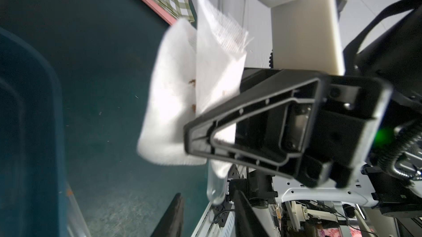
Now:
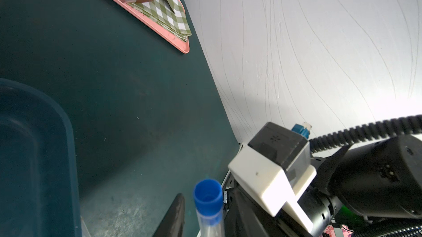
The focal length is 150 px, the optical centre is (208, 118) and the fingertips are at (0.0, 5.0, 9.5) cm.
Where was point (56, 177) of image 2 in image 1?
[41, 140]
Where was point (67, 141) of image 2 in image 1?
[52, 98]
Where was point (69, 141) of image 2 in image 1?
[55, 98]
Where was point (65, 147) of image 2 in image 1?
[50, 105]
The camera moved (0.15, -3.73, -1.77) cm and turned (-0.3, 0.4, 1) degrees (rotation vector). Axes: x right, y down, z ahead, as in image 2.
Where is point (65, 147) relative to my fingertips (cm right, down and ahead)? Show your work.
Same point in image 1: (50, 105)
Lens distortion: small
Without the rotation = (50, 105) rotated by (0.3, -0.4, -1) degrees = (47, 107)
Parallax in y = 107 − 147 = -40 px
Pixels from centre = 107 − 118 = -11 px
Depth = (focal length × move down − pixels from centre × move ahead) / parallax = (150 × (-3.73) − (-11) × (-1.77)) / (-40) = (-559.5 − 19.47) / (-40) = -578.97 / (-40) = 14.5 cm
Right of the camera ≈ -14.0 cm
Down from the camera ≈ 2.6 cm
Offset = (right, down, depth) − fingertips = (-14.0, 2.6, 14.5) − (0.0, 5.0, 9.5) = (-14.0, -2.4, 5.0) cm
Between the fingers? no
